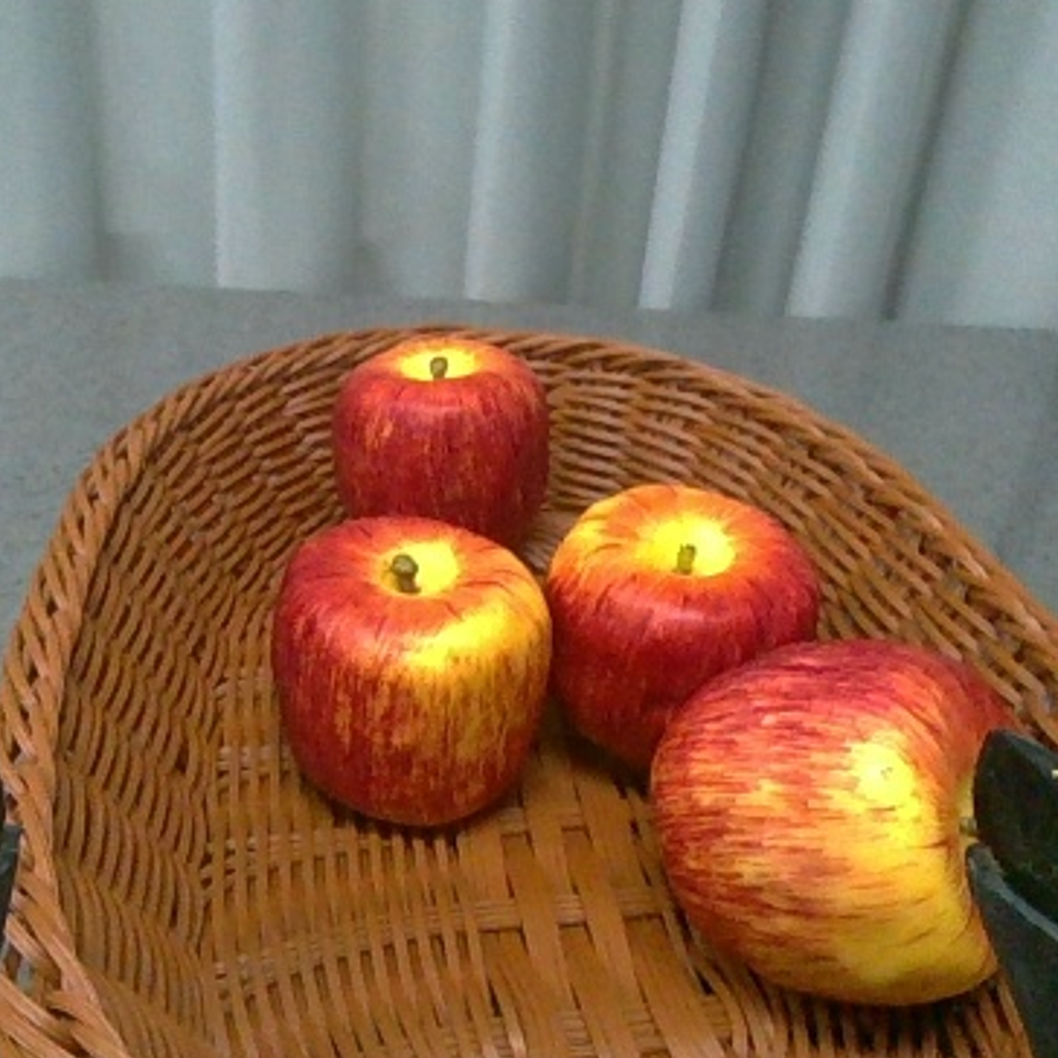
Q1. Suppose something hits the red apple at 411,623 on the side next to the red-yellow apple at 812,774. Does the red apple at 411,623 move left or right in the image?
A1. left

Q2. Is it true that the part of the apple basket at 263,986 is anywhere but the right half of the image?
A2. yes

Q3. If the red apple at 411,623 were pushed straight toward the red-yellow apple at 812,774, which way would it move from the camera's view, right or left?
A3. right

